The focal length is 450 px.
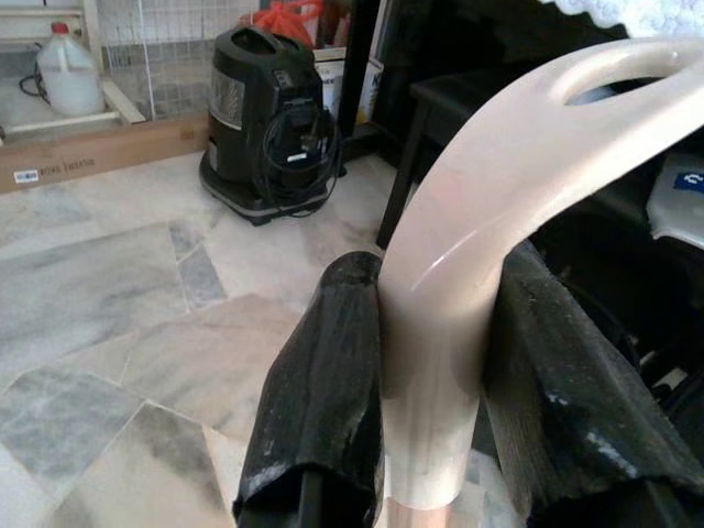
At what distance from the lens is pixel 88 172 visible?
1.19 metres

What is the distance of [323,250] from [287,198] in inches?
6.34

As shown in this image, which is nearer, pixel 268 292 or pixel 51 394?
pixel 51 394

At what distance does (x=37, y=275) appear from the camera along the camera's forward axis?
945 mm

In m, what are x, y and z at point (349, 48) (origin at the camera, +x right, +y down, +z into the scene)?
(-0.011, -0.561, 1.187)

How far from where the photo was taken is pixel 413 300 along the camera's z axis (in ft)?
0.23

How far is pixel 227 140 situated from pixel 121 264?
380 mm

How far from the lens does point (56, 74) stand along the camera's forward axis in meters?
1.26

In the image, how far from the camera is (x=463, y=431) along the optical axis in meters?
0.10

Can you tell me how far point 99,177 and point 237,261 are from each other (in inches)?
18.82

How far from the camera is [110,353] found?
0.86 meters

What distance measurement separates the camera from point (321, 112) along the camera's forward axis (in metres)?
1.03

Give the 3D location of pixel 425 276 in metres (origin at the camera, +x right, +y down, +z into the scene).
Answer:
(0.011, 0.003, 0.067)

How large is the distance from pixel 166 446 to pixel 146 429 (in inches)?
1.89

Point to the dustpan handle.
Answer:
(483, 208)

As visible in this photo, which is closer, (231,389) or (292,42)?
(231,389)

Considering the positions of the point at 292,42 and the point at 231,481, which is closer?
the point at 231,481

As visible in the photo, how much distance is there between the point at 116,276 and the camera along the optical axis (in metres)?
0.98
